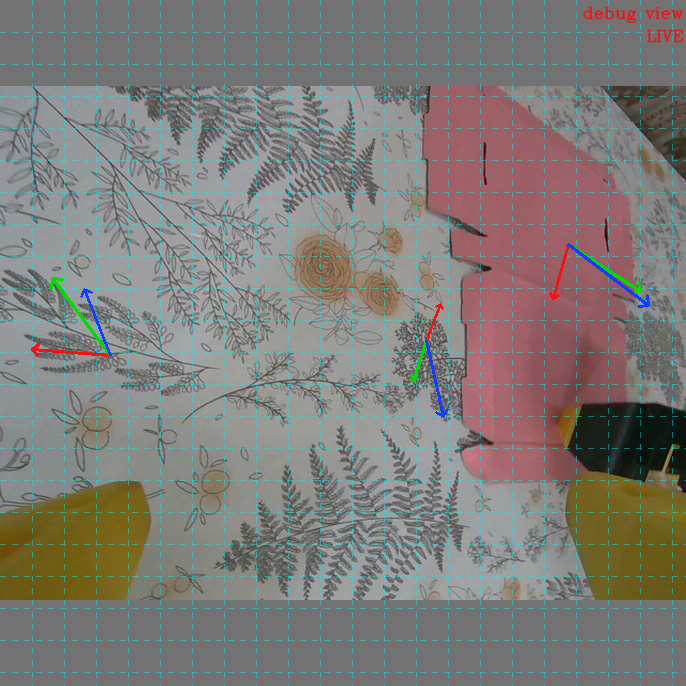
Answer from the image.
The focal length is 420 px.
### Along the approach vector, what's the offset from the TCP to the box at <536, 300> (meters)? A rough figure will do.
0.27 meters.

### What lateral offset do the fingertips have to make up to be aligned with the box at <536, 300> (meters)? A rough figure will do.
0.16 meters right.

